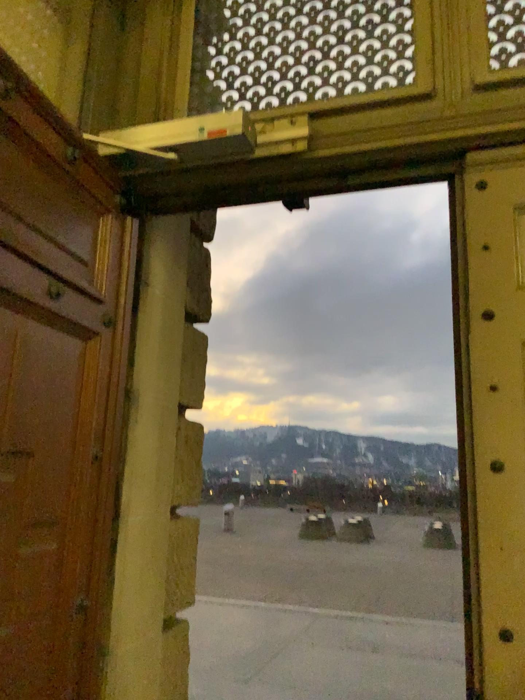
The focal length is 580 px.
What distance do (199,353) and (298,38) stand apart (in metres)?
1.66

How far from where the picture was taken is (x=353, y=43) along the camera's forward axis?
2.50 meters

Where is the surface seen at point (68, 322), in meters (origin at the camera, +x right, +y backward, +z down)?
(-0.67, -2.01, -0.07)

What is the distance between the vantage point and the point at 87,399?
2152 millimetres

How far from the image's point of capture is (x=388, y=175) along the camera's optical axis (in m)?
2.29

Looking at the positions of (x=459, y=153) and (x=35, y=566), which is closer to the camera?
(x=35, y=566)

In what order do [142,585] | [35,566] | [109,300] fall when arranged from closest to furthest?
[35,566] < [109,300] < [142,585]

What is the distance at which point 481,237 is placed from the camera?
2.12m

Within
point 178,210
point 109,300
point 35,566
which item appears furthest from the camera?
point 178,210

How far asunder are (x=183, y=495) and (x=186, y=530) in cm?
19

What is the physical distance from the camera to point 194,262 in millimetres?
3227

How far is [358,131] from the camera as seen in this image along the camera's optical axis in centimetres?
231

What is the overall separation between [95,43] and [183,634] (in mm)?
2929

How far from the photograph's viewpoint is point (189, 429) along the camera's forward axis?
3.10m

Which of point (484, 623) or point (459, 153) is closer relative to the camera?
point (484, 623)

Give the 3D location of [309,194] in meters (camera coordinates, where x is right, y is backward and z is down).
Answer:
(0.20, -2.48, -0.63)

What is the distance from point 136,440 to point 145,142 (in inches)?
48.5

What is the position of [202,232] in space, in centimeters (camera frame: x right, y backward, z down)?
(-33, -327, -62)

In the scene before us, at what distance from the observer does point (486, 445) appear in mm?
1950

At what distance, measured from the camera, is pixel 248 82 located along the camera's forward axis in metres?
2.63

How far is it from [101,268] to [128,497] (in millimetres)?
953

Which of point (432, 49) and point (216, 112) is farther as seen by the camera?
point (216, 112)

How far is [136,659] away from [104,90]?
2.50 meters
